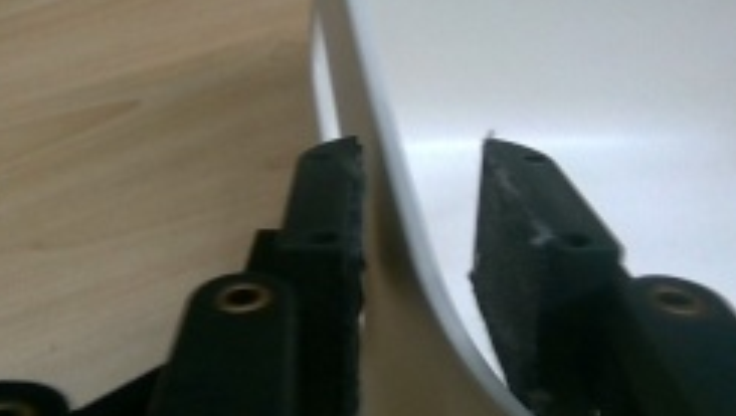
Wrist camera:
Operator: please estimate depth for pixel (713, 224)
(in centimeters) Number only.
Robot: 25.2
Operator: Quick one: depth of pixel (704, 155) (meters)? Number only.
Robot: 0.258
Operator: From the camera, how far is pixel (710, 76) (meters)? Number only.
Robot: 0.253
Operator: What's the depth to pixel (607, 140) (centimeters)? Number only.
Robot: 25.5
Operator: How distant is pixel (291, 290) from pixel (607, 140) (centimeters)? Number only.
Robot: 21.3
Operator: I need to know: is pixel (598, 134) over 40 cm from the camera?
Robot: No
